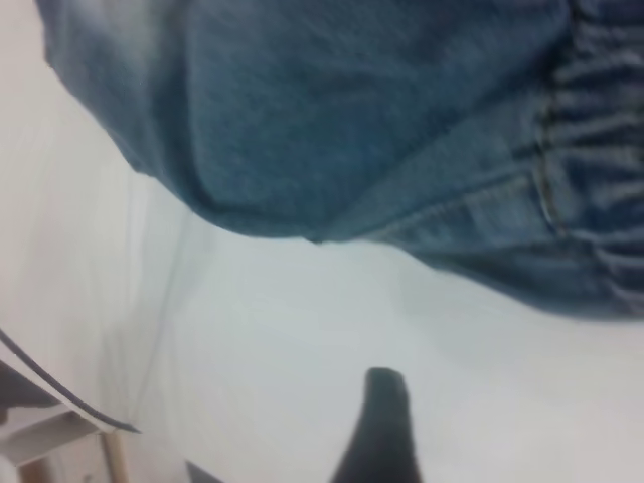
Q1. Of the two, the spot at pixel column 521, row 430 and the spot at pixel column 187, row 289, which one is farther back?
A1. the spot at pixel column 187, row 289

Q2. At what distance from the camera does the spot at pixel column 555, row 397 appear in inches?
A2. about 9 inches

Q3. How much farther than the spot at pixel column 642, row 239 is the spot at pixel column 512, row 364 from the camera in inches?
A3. about 3 inches

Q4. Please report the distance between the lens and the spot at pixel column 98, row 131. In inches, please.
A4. about 19 inches

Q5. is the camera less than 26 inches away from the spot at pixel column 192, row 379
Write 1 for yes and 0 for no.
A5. 1

